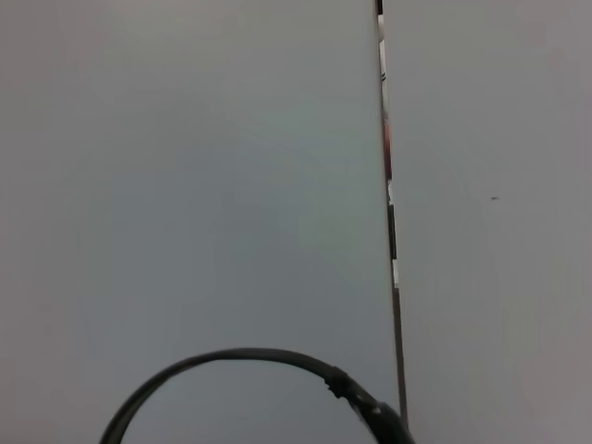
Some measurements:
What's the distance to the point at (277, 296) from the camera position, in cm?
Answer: 46.9 centimetres.
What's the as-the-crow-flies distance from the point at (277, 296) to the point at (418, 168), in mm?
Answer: 150 millimetres.
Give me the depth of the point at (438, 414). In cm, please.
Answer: 44.3 centimetres.
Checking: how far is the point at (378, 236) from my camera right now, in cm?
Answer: 45.1 centimetres.
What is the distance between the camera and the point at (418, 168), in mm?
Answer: 444 millimetres.
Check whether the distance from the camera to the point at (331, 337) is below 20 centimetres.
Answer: No.
